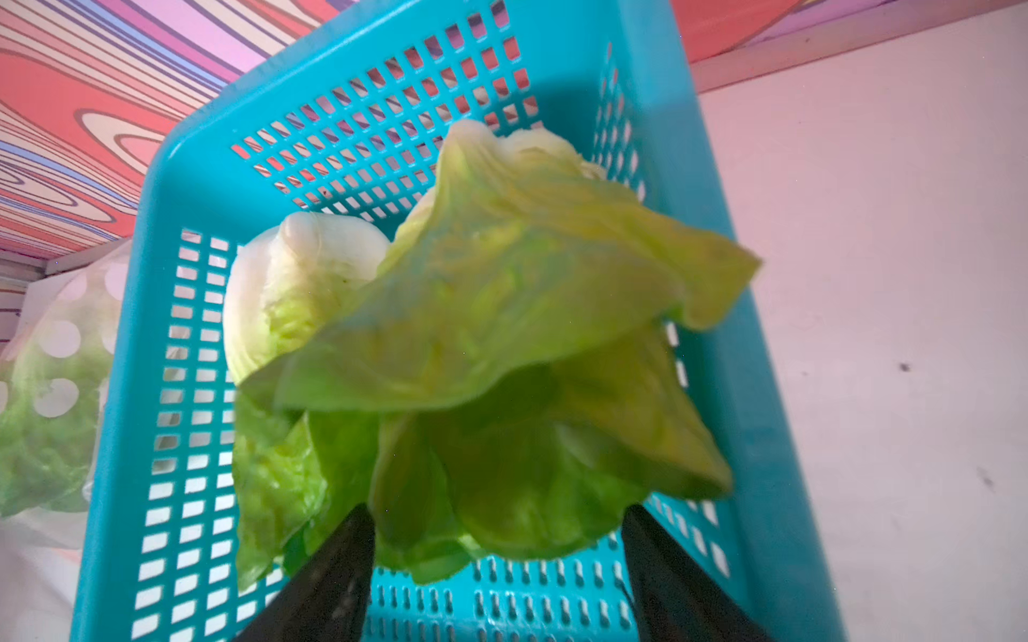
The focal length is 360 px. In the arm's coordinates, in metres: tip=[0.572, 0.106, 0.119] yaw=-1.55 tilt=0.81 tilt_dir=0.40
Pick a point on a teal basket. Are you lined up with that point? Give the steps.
Teal basket: pixel (323, 132)
Where the gripper would land if lowered vertically: (514, 514)
Gap right in the picture ≈ -0.112 m
Gap up in the picture ≈ 0.168 m
Picture right, in the arm's axes = (cos(yaw), sin(yaw)) = (cos(-1.55), sin(-1.55)) = (0.021, -1.000)
Picture up, in the arm's axes = (-sin(yaw), cos(yaw)) = (1.000, 0.021)
Move = gap right * picture right + gap up * picture up = -0.112 * (0.021, -1.000) + 0.168 * (1.000, 0.021) = (0.166, 0.116) m
Target = tip + move = (0.572, 0.106) + (0.166, 0.116) = (0.738, 0.222) m
Distance to move = sqrt(0.166^2 + 0.116^2) = 0.203 m
Lined up (within 0.02 m)? 0.203 >= 0.02, so no
